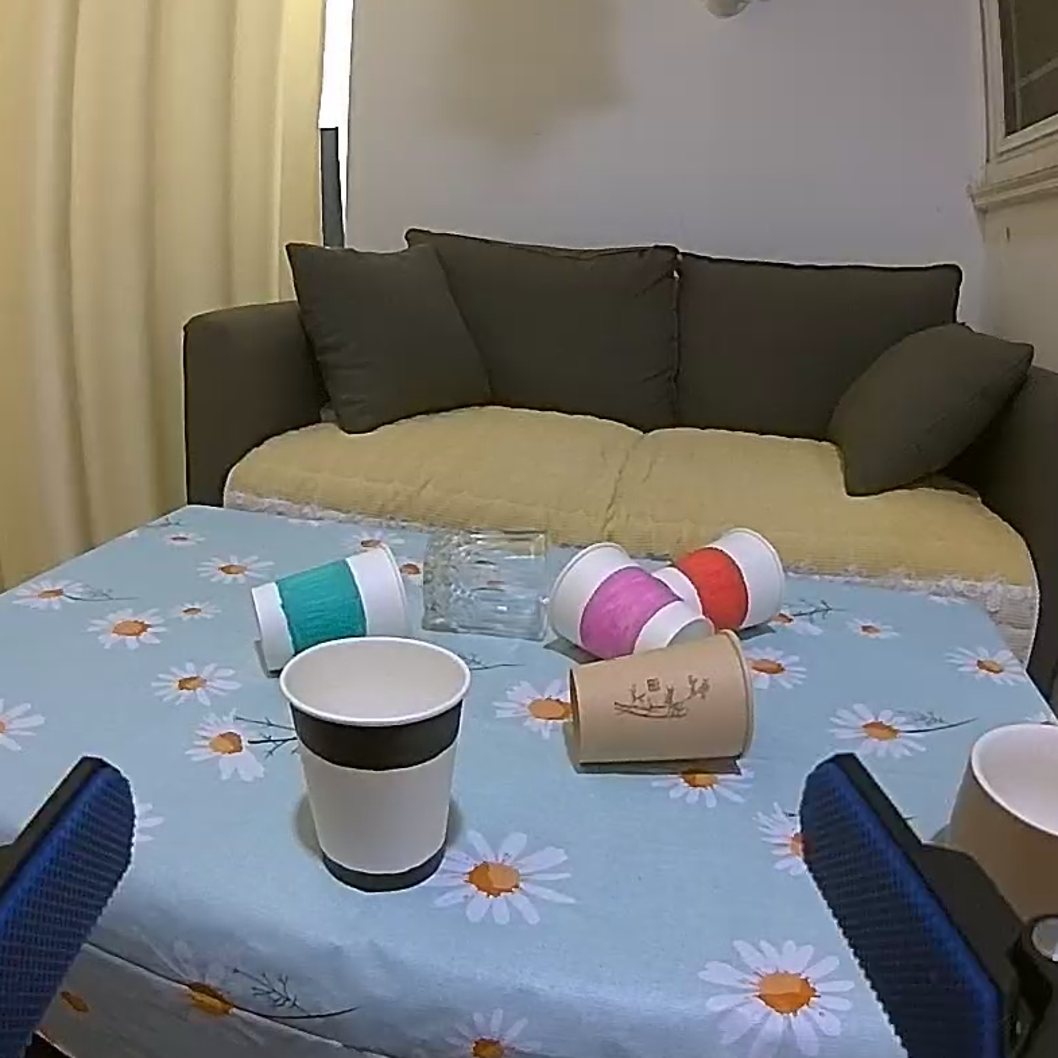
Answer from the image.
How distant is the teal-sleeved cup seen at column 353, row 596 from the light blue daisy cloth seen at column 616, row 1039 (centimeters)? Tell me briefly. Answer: Somewhere around 31.2 cm.
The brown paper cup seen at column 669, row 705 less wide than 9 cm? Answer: yes
